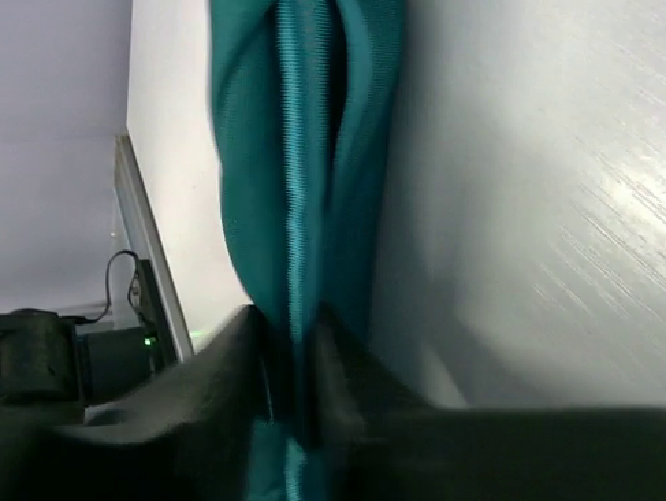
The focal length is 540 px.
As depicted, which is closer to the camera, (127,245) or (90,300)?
(127,245)

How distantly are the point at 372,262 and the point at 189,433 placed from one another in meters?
0.11

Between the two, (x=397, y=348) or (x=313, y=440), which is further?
(x=397, y=348)

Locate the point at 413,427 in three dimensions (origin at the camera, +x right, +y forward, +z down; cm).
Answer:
(0.5, 3.4, 1.1)

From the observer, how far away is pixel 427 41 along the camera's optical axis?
140 millimetres

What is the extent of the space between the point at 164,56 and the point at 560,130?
37.5 centimetres

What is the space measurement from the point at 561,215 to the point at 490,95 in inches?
1.29

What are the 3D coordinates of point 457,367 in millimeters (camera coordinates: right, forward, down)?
(32, 140, 30)

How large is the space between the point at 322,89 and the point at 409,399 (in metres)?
0.07

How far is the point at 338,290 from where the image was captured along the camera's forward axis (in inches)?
6.10

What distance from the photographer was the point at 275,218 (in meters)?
0.13

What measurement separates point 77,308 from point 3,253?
15.1 cm

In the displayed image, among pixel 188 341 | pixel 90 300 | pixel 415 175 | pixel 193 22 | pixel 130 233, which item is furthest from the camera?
pixel 90 300

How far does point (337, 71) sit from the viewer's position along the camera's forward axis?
128mm

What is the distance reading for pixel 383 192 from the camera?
0.16m

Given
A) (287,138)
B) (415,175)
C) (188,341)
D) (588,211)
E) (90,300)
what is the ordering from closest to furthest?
(588,211) → (287,138) → (415,175) → (188,341) → (90,300)

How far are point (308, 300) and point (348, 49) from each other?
2.39 inches

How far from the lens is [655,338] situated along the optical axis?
0.310 ft

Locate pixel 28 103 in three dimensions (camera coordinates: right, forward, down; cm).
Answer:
(-33.1, 56.4, -16.0)

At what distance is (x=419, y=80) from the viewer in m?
0.14

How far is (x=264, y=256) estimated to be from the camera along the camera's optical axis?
0.13m

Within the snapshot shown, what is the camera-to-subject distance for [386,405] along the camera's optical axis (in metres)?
0.08

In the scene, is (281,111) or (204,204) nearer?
(281,111)
